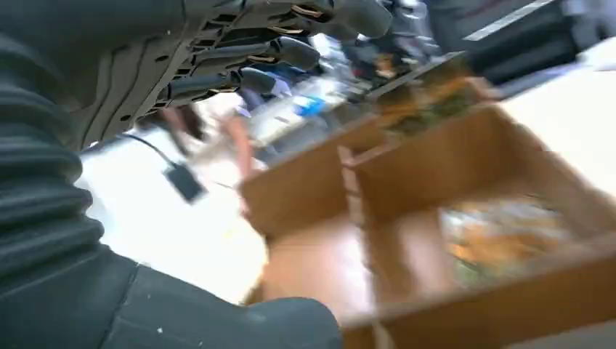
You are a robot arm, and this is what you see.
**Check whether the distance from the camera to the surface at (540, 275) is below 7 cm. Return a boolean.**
false

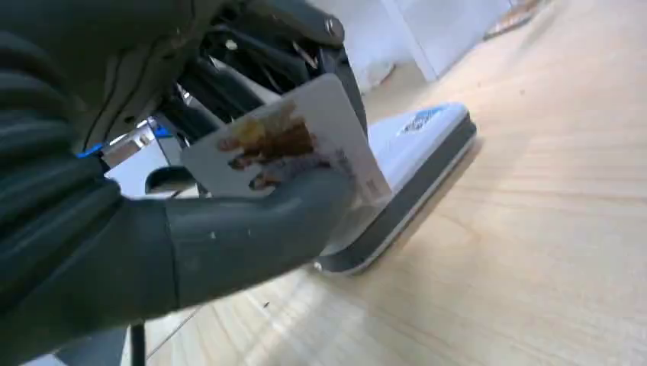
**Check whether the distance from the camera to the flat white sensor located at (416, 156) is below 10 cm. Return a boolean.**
false

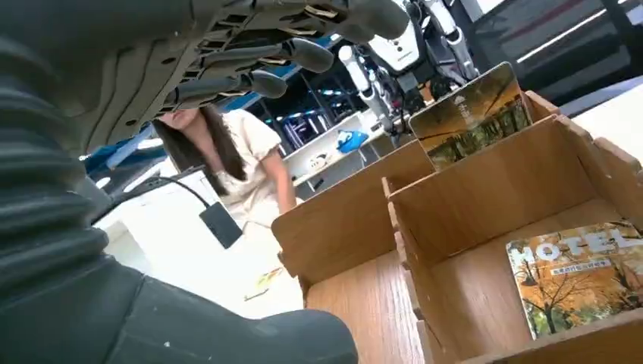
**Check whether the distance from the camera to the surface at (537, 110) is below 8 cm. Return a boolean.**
false

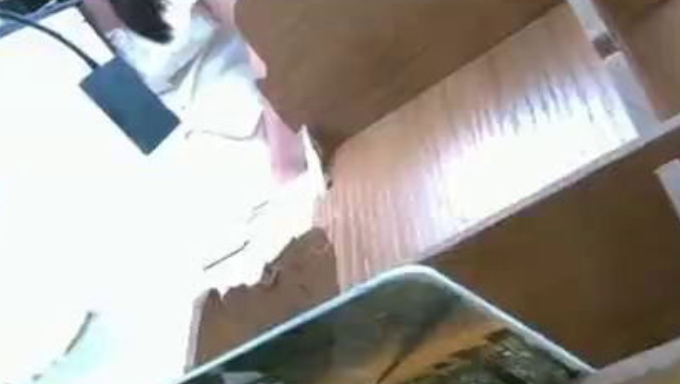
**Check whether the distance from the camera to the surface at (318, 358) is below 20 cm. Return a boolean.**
true

